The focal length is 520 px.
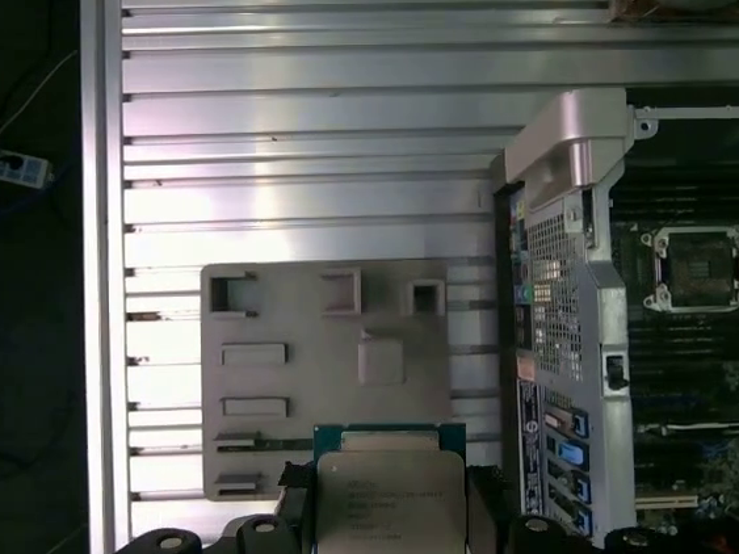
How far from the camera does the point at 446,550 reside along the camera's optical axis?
0.465ft

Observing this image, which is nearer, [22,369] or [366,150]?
[366,150]

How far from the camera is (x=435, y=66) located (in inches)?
18.94

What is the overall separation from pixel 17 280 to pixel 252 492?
44.36 inches

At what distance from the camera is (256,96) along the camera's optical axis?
47.3cm

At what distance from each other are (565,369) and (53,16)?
1501 millimetres

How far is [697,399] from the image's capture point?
0.454 m

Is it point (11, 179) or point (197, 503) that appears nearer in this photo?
point (197, 503)

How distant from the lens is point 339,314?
0.429m

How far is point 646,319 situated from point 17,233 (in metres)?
1.366

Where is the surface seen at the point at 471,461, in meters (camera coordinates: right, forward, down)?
(0.091, 0.461, 0.165)

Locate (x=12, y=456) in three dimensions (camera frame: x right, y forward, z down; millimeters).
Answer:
(-868, 1225, 435)

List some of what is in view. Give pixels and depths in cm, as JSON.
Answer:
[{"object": "socket", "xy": [701, 260], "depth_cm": 45.8}, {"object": "grey fixture plate", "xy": [322, 359], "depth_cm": 45.5}, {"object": "cpu", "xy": [391, 513], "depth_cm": 14.2}]

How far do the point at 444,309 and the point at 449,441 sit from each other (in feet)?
0.903

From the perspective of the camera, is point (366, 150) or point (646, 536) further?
point (366, 150)

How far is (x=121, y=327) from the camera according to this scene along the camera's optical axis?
0.456 metres

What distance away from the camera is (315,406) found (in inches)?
17.84

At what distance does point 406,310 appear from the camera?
427mm
